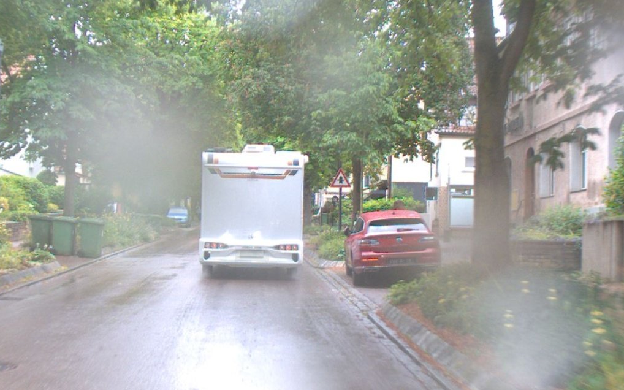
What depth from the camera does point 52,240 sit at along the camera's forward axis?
28.4m

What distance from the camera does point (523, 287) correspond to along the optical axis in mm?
10411

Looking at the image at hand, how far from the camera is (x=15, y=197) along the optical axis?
4080 cm

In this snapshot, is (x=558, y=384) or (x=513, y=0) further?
(x=513, y=0)

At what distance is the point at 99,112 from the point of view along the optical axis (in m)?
31.9

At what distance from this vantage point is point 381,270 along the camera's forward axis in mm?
19811

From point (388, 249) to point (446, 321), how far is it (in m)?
8.42

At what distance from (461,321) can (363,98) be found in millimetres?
18554

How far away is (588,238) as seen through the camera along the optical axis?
845 inches

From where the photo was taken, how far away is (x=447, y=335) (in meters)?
11.0

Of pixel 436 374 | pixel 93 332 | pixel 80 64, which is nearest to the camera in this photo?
pixel 436 374

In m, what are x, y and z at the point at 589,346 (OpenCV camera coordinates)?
(2.10, 1.09, 7.63)

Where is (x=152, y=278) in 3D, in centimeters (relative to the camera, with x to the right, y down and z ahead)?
(-332, 166, 2045)

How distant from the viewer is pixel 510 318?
346 inches

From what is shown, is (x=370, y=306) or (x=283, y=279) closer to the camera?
(x=370, y=306)

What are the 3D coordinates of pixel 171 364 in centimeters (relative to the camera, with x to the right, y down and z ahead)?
(-138, 159, 969)

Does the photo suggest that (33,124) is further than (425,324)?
Yes

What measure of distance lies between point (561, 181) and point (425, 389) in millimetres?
22505

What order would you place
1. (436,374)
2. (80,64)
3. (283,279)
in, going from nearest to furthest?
(436,374) → (283,279) → (80,64)

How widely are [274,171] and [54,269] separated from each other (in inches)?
216

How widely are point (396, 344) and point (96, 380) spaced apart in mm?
4087

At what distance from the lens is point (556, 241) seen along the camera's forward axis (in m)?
23.1

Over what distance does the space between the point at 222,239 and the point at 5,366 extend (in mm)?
11482
